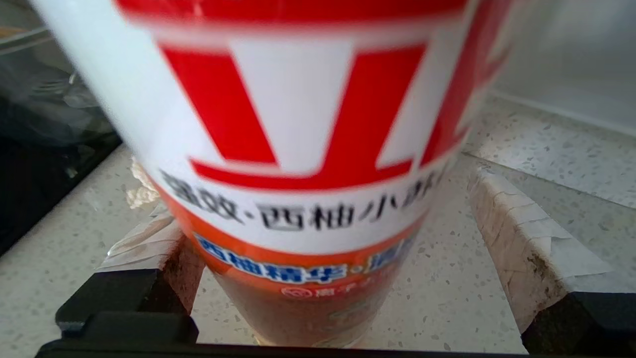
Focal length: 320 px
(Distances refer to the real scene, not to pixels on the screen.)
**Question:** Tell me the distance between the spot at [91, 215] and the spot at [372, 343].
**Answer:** 182mm

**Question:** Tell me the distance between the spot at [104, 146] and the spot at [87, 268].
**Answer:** 94mm

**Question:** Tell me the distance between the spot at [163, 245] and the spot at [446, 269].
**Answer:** 156mm

